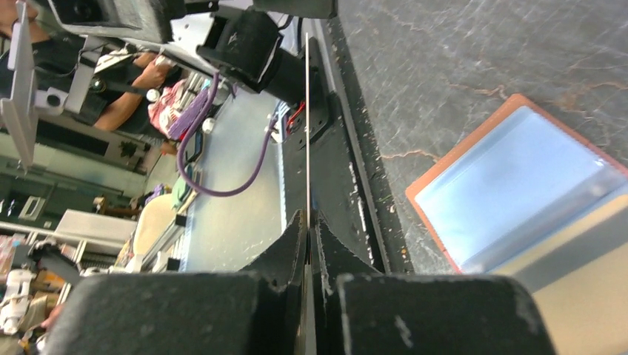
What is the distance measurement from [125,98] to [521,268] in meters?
1.50

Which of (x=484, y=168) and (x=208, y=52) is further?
(x=208, y=52)

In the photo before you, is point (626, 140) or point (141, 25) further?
point (626, 140)

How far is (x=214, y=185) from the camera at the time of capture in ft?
2.18

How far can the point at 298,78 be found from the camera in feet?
1.38

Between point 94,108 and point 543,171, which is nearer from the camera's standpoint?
point 543,171

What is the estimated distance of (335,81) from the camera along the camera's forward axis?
0.41m

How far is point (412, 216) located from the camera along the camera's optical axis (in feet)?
0.83

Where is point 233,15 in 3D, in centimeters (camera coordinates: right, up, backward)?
(-9.0, 18.6, -36.2)

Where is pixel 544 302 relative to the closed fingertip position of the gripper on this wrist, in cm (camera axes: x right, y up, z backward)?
(12.0, -4.7, -1.3)

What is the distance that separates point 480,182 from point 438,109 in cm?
8.4

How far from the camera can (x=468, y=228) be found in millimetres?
205

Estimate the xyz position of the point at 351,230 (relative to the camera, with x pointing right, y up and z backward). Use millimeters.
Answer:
(37, -49, -303)

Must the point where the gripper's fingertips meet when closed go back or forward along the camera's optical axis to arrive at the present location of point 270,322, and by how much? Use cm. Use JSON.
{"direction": "back", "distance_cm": 10.6}

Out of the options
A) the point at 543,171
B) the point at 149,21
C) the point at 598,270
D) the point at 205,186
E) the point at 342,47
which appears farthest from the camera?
the point at 205,186

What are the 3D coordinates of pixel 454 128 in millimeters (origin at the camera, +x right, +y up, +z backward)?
(111, 40, -249)

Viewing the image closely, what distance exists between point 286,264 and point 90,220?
13.059 ft

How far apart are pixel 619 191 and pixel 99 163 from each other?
6.17 metres

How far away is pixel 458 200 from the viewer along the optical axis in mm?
217

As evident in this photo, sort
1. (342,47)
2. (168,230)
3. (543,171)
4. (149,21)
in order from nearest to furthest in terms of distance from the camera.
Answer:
(149,21) < (543,171) < (342,47) < (168,230)

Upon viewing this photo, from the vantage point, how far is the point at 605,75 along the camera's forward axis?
0.18 m

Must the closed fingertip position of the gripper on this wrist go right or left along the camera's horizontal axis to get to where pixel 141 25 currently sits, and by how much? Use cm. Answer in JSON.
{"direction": "left", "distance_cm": 6.3}

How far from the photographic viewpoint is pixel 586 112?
181mm

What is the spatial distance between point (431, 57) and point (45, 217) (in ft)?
18.07

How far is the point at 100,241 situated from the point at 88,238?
10.8 cm

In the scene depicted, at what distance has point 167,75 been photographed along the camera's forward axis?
1.38m

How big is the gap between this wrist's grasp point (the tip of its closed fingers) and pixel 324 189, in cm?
20.6
